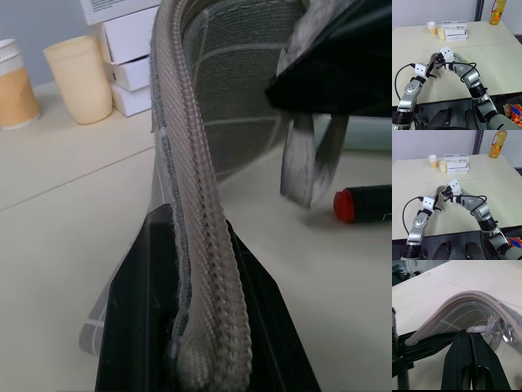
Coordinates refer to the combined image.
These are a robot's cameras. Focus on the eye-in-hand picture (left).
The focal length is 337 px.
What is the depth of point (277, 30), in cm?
11.3
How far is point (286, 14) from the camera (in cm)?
11.1
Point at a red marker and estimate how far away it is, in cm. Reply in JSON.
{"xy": [378, 203], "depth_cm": 16.3}
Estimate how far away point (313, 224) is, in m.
0.18
